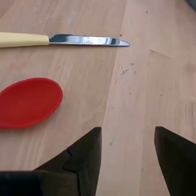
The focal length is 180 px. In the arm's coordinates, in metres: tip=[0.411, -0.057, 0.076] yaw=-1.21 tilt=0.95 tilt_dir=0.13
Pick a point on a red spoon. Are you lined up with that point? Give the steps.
Red spoon: at (13, 110)
Where the gripper would land if it went straight down: (98, 163)
Offset right in the picture ≈ -0.079 m
Offset up in the picture ≈ 0.034 m
Picture right, in the arm's axes = (cos(yaw), sin(yaw)) = (cos(-1.21), sin(-1.21)) = (0.353, -0.936)
Picture up, in the arm's axes = (-sin(yaw), cos(yaw)) = (0.936, 0.353)
Move = offset right × picture right + offset up × picture up = -0.079 × (0.353, -0.936) + 0.034 × (0.936, 0.353) = (0.004, 0.086) m
New position = tip + move = (0.411, -0.057) + (0.004, 0.086) = (0.415, 0.029) m
Distance to move = √(0.004² + 0.086²) = 0.086 m
Lined up (within 0.02 m)? 0.086 ≥ 0.02, so no
